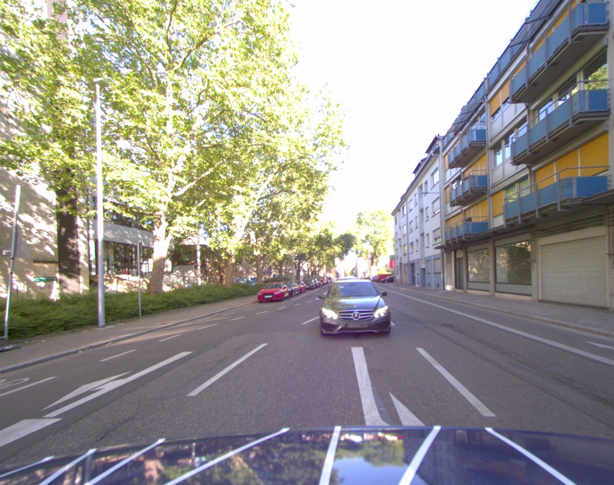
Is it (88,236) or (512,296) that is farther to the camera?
(88,236)

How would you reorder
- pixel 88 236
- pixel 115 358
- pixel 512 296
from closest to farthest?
pixel 115 358 < pixel 512 296 < pixel 88 236

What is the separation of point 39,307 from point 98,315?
5.25 ft

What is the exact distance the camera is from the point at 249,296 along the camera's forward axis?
26466mm

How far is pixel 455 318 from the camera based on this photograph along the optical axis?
10251 mm

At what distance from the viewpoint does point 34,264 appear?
57.3 ft

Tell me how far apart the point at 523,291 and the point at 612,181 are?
6.33 m

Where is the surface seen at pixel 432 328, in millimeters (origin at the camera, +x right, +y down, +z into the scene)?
(4023, 2711, 8711)

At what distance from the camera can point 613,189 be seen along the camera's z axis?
859 cm

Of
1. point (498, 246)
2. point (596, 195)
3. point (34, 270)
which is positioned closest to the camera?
point (596, 195)

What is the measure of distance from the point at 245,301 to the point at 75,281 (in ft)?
33.3

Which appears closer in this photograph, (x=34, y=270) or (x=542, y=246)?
(x=542, y=246)

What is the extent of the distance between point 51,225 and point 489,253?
90.7ft

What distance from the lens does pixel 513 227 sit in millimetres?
12497

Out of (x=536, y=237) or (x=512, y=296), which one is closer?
(x=536, y=237)

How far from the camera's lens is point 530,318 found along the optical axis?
9149mm

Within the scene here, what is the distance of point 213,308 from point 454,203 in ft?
56.8

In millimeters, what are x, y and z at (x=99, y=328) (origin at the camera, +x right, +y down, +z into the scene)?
(-7057, 3035, 10684)

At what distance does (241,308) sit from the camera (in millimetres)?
18355

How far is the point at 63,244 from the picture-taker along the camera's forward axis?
1930cm

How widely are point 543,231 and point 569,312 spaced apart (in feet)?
12.3

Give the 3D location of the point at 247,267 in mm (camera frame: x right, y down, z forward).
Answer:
(-13863, 6366, 72904)

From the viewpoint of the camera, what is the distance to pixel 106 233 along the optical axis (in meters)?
29.0
